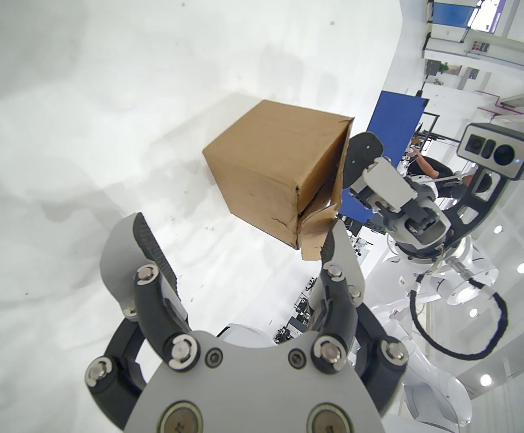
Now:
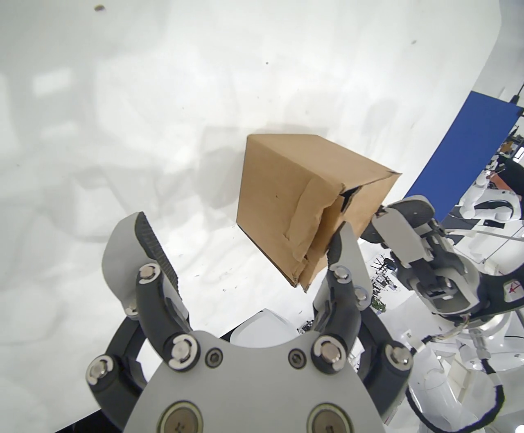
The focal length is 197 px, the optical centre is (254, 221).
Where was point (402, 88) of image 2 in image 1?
[328, 71]
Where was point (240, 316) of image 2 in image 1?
hidden
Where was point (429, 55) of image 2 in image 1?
[346, 41]
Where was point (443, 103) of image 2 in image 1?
[363, 94]
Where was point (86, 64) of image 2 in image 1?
out of view
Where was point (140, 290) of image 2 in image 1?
on the gripper
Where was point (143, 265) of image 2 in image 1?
on the gripper
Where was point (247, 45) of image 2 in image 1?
out of view
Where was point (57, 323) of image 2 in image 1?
out of view
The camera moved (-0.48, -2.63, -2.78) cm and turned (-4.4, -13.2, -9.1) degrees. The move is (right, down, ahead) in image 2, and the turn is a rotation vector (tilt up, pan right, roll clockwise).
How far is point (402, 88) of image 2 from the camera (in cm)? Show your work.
Match in image 1: (328, 71)
Lens distortion: too large to triangulate
Depth ≈ 22.4 cm
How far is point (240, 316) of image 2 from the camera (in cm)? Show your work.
Match in image 1: hidden, so can't triangulate
Depth ≈ 35.4 cm
